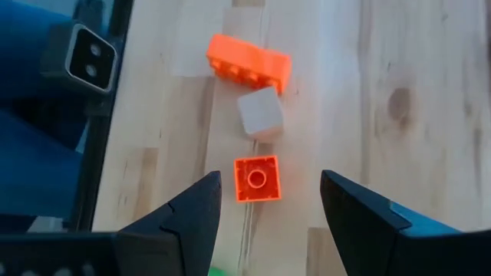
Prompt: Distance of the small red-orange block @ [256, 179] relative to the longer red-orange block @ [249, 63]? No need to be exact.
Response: About 3 inches apart.

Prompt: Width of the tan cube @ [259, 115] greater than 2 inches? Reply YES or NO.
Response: NO

